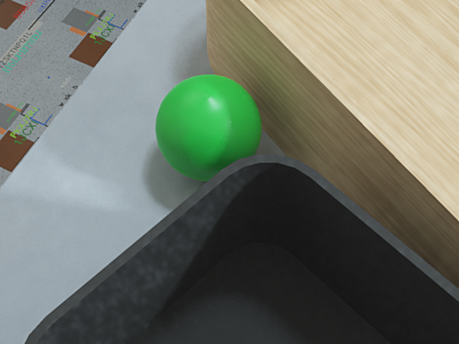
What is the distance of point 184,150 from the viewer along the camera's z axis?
34.8 cm

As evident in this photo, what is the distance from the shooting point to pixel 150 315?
13.18 inches

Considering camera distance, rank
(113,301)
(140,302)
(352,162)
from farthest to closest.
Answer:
(352,162) > (140,302) > (113,301)

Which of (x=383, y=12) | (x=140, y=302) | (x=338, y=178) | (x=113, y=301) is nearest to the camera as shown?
(x=113, y=301)

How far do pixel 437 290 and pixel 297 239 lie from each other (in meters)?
0.088

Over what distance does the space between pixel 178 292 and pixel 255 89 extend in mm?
119

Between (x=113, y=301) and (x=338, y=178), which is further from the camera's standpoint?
(x=338, y=178)

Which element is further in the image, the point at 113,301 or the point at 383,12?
the point at 383,12

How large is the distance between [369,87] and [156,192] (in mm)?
143

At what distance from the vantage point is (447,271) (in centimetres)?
31.1

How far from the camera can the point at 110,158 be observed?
0.394 m

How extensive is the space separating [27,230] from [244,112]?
132 mm

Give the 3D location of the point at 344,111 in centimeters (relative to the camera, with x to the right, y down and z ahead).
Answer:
(5.2, -2.7, 31.4)

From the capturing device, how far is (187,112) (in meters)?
0.345

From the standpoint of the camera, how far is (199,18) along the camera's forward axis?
1.470 feet

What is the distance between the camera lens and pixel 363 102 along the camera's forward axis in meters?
0.411

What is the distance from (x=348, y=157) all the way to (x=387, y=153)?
1.36 inches

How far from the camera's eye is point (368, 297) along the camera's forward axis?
323mm

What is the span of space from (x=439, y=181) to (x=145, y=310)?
17.7cm

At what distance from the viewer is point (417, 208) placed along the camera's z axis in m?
0.304

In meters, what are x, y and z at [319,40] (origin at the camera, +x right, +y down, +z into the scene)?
(0.056, -0.082, 0.435)

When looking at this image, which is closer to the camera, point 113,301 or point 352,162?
point 113,301

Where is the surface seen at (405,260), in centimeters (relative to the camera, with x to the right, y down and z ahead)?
(7.0, 3.5, 27.5)
